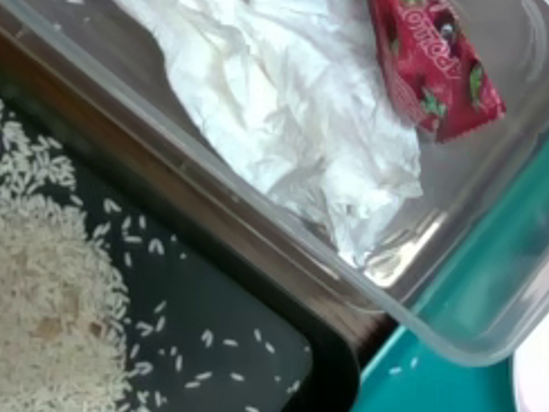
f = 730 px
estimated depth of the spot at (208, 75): 0.30 m
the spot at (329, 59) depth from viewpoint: 0.31 m
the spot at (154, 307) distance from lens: 0.32 m
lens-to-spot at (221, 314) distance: 0.33 m
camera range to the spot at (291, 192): 0.31 m
